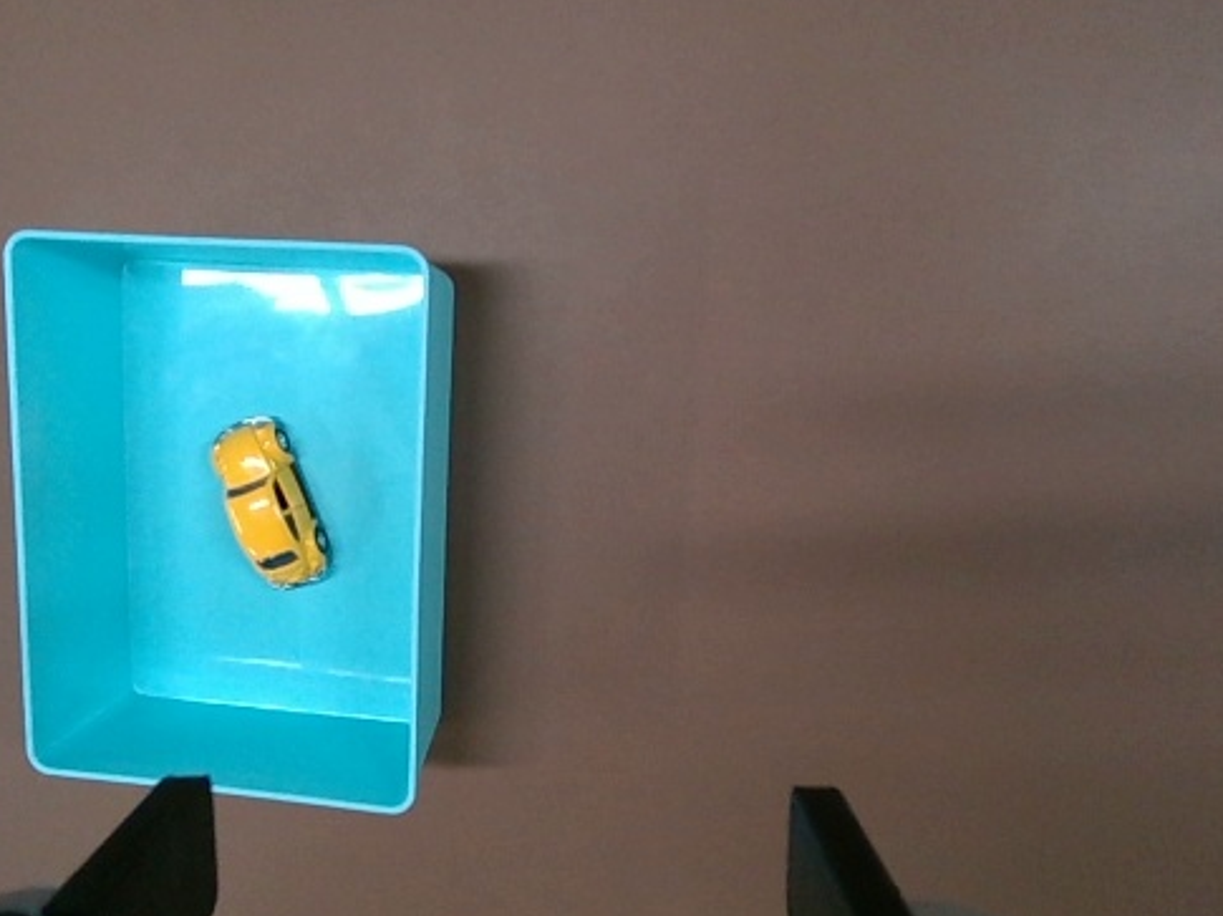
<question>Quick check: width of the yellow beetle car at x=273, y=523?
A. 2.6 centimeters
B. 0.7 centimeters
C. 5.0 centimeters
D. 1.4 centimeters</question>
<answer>C</answer>
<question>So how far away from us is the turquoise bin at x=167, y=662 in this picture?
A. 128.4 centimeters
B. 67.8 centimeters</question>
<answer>B</answer>
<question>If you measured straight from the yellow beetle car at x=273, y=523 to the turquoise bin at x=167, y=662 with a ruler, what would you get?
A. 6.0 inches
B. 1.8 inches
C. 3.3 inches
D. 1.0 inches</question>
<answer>A</answer>
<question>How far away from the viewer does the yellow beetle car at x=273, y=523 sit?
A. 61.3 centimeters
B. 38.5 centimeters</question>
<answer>A</answer>
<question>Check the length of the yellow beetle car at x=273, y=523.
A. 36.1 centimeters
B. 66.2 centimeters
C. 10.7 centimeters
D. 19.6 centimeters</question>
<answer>C</answer>
